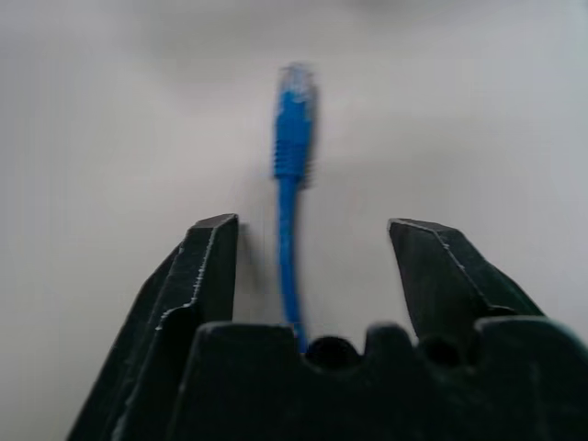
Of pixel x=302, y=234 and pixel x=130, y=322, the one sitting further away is pixel x=302, y=234.
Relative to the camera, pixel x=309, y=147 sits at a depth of 114 millimeters.
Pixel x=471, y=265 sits 70 millimeters from the camera.
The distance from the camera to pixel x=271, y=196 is 108 millimeters.
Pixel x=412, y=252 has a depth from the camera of 96 millimeters.
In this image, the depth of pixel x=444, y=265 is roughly 75 millimeters.
